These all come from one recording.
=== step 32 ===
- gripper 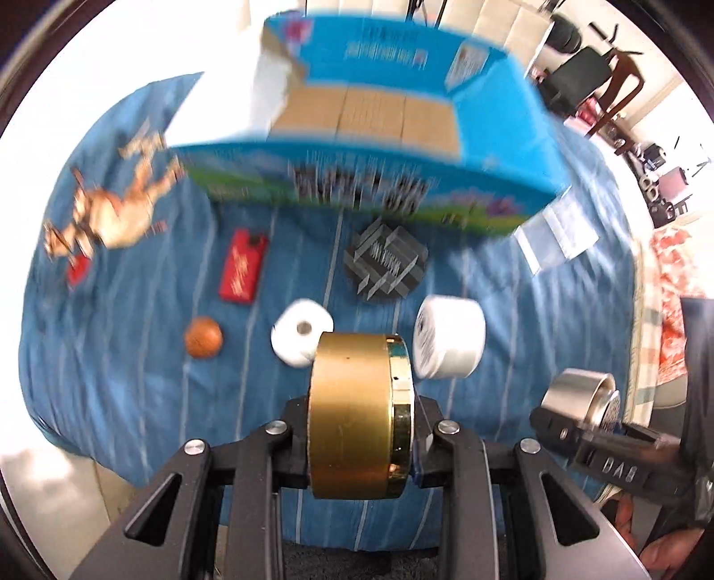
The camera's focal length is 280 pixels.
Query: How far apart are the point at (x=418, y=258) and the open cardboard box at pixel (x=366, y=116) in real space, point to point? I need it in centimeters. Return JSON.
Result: {"value_cm": 21}
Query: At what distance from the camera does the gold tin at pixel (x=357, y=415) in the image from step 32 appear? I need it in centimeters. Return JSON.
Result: {"value_cm": 8}
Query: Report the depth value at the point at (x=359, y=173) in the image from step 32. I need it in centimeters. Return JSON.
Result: {"value_cm": 21}
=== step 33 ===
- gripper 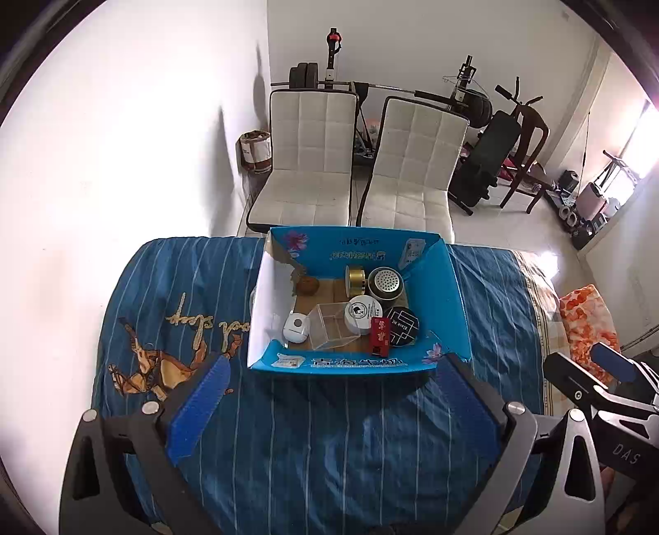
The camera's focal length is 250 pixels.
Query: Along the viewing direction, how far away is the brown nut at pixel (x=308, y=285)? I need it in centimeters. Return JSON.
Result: {"value_cm": 49}
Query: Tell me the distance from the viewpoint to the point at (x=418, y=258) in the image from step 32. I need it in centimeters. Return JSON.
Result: {"value_cm": 27}
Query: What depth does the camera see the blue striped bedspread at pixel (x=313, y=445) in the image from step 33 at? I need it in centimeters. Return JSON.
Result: {"value_cm": 37}
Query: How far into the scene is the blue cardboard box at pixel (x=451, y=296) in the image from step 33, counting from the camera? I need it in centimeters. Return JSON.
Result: {"value_cm": 41}
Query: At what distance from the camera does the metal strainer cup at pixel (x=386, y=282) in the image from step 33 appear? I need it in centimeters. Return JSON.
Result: {"value_cm": 46}
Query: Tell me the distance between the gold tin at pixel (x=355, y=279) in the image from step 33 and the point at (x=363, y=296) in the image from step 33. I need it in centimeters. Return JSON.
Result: {"value_cm": 4}
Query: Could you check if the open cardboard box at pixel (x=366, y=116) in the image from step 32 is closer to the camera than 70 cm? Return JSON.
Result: {"value": true}
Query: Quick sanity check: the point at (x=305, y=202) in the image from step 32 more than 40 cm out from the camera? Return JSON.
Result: {"value": false}
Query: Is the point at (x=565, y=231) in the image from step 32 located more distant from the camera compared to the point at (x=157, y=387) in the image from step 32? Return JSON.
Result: {"value": true}
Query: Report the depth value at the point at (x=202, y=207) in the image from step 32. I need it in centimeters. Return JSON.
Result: {"value_cm": 28}
